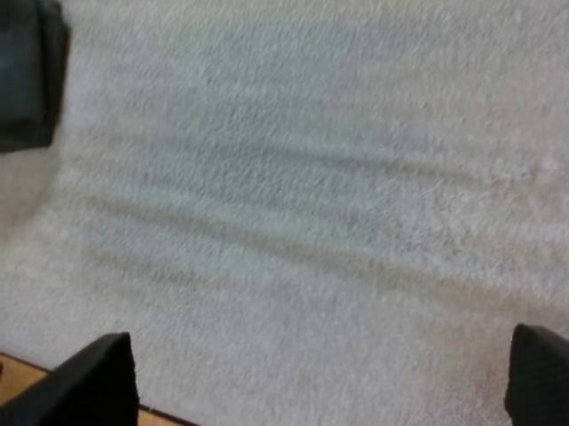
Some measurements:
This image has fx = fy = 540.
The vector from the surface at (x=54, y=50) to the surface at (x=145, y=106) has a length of 14 centimeters.
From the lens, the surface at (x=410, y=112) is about 36 centimeters away.
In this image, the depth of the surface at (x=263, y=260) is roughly 39 centimeters.
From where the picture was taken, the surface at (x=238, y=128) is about 43 centimeters away.
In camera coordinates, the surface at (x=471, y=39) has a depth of 35 centimeters.
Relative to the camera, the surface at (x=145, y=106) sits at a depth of 48 centimeters.
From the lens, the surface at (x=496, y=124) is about 33 centimeters away.
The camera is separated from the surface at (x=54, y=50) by 54 centimeters.
